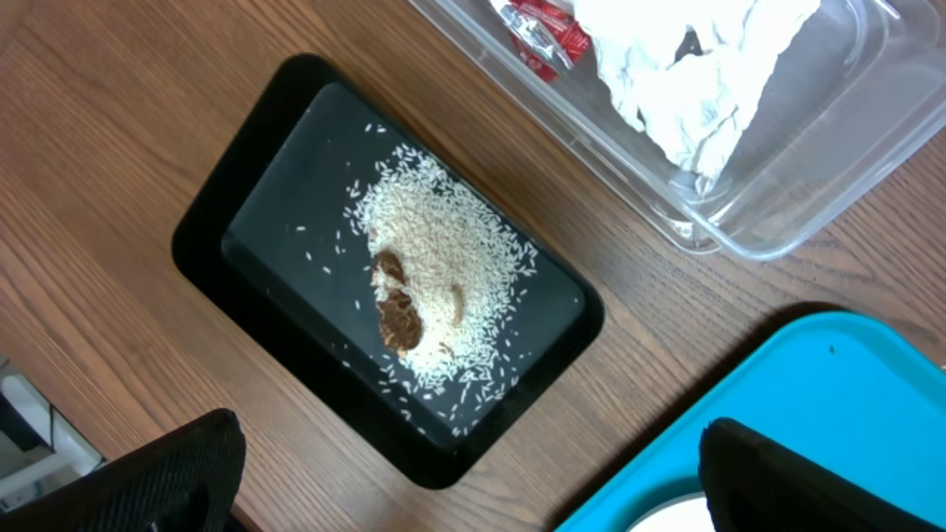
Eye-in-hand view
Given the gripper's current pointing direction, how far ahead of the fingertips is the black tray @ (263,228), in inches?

About 10.8in

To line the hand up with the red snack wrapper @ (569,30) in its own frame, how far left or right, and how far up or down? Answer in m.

Right by 0.053m and up by 0.074m

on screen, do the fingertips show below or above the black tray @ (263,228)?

Below

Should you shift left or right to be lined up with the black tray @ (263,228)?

Left

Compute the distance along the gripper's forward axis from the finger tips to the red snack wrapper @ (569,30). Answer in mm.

About 226mm

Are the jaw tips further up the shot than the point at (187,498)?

Yes

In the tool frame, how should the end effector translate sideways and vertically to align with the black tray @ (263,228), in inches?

Left by 6.4in and down by 2.5in

